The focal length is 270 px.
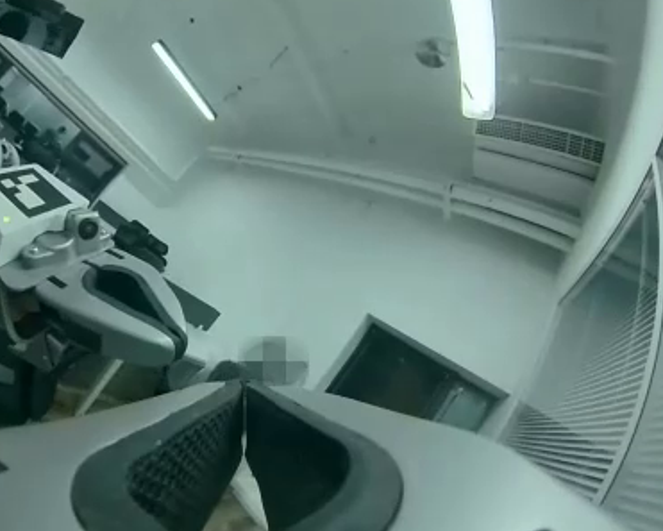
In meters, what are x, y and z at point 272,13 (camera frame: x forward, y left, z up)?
(2.075, 0.408, 2.552)

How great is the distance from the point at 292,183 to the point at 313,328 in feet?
6.708

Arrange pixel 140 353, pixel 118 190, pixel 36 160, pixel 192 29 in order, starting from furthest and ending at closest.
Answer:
pixel 118 190 → pixel 192 29 → pixel 36 160 → pixel 140 353

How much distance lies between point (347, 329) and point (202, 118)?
13.766 ft

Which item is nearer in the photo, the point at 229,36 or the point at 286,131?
the point at 229,36

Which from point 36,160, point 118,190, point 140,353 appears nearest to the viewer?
point 140,353

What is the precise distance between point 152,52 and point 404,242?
4.591 m

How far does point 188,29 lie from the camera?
248.5cm

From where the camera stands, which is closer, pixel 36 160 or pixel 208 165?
pixel 36 160

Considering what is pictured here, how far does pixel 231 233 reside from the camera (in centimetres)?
343.7

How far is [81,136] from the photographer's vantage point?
2.899 metres

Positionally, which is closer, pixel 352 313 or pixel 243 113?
pixel 352 313

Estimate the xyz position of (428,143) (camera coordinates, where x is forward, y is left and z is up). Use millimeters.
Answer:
(2736, -1049, 1227)

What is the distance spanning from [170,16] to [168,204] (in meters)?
3.249

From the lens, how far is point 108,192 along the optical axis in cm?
346.7

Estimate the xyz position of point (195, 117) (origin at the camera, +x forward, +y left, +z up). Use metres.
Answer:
(3.920, 2.253, 2.661)

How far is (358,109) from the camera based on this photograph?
2.798 metres

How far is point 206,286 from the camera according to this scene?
3.094 meters

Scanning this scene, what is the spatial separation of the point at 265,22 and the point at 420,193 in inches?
93.69

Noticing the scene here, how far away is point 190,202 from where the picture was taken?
164.14 inches

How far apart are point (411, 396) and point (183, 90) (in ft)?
16.917

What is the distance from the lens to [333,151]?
3.565 m

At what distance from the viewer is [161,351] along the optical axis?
0.482 ft
